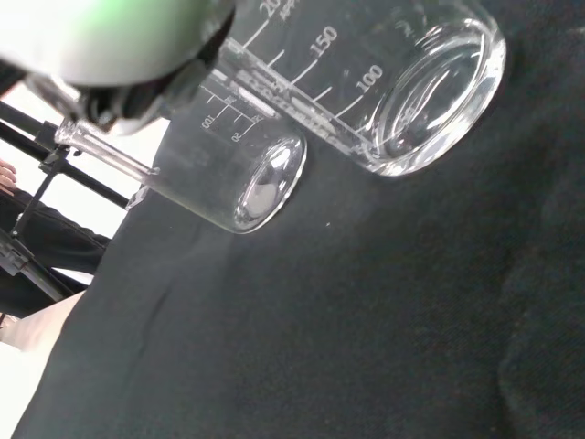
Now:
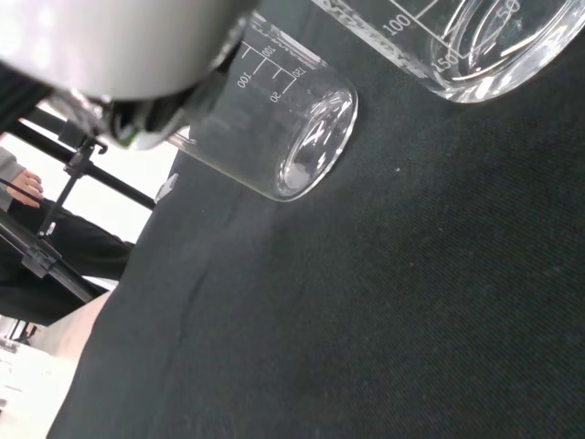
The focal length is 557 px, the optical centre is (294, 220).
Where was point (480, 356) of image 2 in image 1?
[367, 392]
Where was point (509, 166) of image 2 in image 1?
[405, 238]
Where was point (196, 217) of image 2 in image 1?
[163, 233]
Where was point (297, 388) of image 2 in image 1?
[235, 405]
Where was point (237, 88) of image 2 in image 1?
[201, 128]
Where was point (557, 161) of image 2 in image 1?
[436, 240]
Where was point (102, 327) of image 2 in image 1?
[70, 330]
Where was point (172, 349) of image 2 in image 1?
[134, 360]
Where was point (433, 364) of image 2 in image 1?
[335, 395]
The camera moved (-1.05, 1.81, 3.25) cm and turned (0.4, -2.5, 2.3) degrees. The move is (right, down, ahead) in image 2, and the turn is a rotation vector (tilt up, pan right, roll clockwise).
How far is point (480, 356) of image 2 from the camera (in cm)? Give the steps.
Match in image 1: (367, 392)
Lens distortion: small
Corrected for the turn = (367, 392) rotated by (-0.4, 2.5, -2.3) degrees = (399, 394)
Disparity in x = 399 − 480 = -81 px
Pixels from centre = 399 − 294 = 105 px
Depth = (focal length × move right − pixels from centre × move ahead) ÷ disparity = (557 × (-1.05) − 105 × 3.25) ÷ (-81) = (-584.85 − 341.25) ÷ (-81) = -926.1 ÷ (-81) = 11.4 cm
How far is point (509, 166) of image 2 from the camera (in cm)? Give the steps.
Match in image 1: (405, 238)
Lens distortion: small
Corrected for the turn = (405, 238) rotated by (-0.4, 2.5, -2.3) degrees = (431, 237)
Disparity in x = 431 − 509 = -78 px
Pixels from centre = 431 − 294 = 137 px
Depth = (focal length × move right − pixels from centre × move ahead) ÷ disparity = (557 × (-1.05) − 137 × 3.25) ÷ (-78) = (-584.85 − 445.25) ÷ (-78) = -1030.1 ÷ (-78) = 13.2 cm
